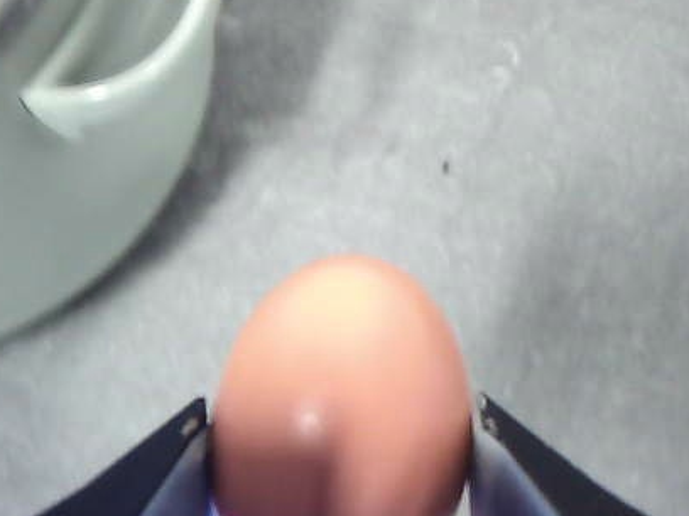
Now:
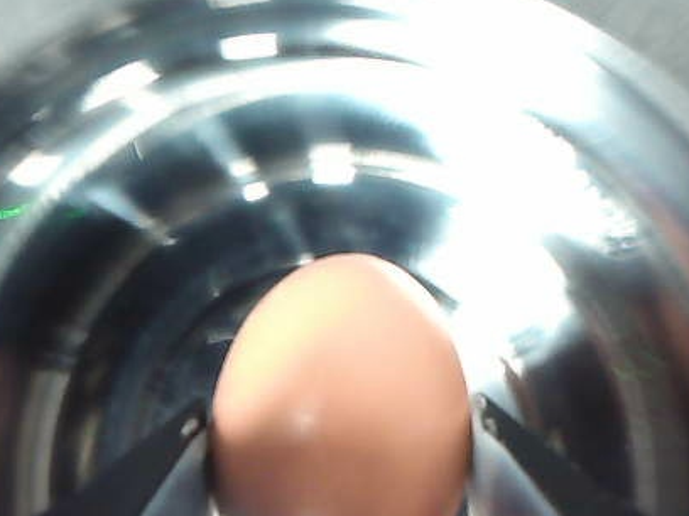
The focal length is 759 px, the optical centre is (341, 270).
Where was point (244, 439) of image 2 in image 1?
moved
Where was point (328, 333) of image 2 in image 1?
moved
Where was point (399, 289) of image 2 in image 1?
moved
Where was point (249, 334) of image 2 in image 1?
moved
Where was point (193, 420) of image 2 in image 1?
on the gripper
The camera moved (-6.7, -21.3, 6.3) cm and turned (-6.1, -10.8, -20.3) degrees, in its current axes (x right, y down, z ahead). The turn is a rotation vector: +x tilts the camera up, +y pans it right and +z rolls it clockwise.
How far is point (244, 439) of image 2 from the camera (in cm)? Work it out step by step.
Match in image 1: it moved, so can't triangulate
Depth ~ 11.0 cm
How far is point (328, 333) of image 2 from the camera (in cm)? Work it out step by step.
Match in image 1: it moved, so can't triangulate
Depth ~ 11.3 cm
